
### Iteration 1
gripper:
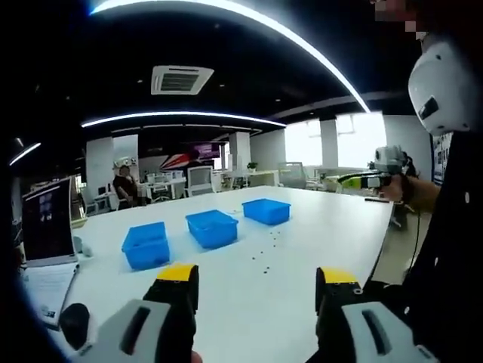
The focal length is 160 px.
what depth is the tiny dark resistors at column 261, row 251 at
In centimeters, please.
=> The tiny dark resistors at column 261, row 251 are at a depth of 35.8 cm.

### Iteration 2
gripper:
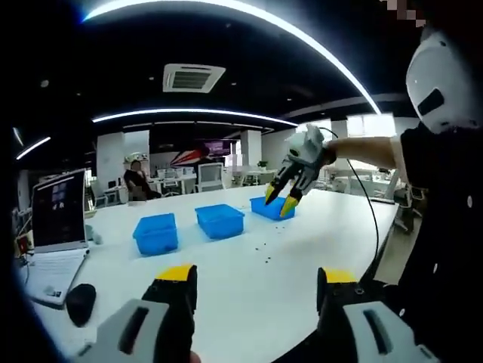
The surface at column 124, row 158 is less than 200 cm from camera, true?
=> no
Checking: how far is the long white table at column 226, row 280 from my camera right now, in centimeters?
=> The photo places the long white table at column 226, row 280 at a depth of 25.3 cm.
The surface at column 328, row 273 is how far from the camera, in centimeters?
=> Relative to the camera, the surface at column 328, row 273 sits at a depth of 9.1 cm.
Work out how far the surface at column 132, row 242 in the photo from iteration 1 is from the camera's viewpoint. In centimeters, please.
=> The surface at column 132, row 242 in the photo from iteration 1 appears at a camera distance of 34.8 cm.

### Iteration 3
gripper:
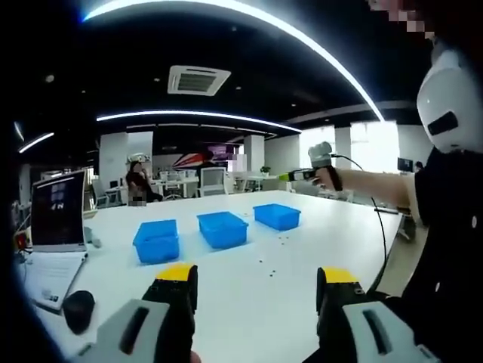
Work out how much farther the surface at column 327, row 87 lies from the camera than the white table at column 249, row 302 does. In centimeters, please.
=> The surface at column 327, row 87 is more remote from the camera than the white table at column 249, row 302 by 214.8 cm.

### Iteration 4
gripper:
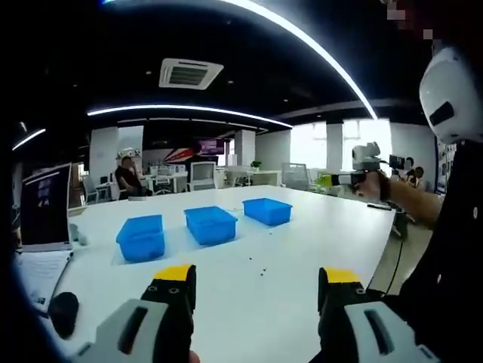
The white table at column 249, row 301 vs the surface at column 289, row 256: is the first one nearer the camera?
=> yes
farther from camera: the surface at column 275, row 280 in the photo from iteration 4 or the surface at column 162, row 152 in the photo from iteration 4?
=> When the surface at column 275, row 280 in the photo from iteration 4 and the surface at column 162, row 152 in the photo from iteration 4 are compared by camera distance, the farther is the surface at column 162, row 152 in the photo from iteration 4.
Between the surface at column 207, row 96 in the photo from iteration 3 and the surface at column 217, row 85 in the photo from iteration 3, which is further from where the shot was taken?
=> Of the surface at column 217, row 85 in the photo from iteration 3 and the surface at column 207, row 96 in the photo from iteration 3, the one sitting further away is the surface at column 207, row 96 in the photo from iteration 3.
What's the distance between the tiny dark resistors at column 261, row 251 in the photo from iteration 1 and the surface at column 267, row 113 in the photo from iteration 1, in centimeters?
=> Between the tiny dark resistors at column 261, row 251 in the photo from iteration 1 and the surface at column 267, row 113 in the photo from iteration 1, the distance is 460.9 cm.
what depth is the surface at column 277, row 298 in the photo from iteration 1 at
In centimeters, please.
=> The surface at column 277, row 298 in the photo from iteration 1 lies at roughly 21.1 cm from the camera.
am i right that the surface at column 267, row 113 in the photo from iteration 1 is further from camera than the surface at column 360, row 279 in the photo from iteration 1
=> yes
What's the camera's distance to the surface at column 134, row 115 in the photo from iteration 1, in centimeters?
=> The surface at column 134, row 115 in the photo from iteration 1 sits 240.2 cm from the camera.
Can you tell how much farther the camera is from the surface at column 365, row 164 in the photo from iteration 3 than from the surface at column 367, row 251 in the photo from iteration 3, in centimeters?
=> The difference in camera distance, the surface at column 365, row 164 in the photo from iteration 3 minus the surface at column 367, row 251 in the photo from iteration 3, is 335.2 cm.
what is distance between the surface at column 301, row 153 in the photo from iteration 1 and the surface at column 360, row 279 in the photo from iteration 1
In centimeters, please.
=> The vector from the surface at column 301, row 153 in the photo from iteration 1 to the surface at column 360, row 279 in the photo from iteration 1 has a length of 513.1 cm.
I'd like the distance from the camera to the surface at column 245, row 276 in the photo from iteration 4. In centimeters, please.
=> The depth of the surface at column 245, row 276 in the photo from iteration 4 is 26.3 cm.
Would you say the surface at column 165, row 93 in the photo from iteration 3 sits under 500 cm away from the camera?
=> yes
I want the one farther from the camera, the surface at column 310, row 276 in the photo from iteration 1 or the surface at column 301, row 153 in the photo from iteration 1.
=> Between the surface at column 310, row 276 in the photo from iteration 1 and the surface at column 301, row 153 in the photo from iteration 1, the greater distance from the camera belongs to the surface at column 301, row 153 in the photo from iteration 1.
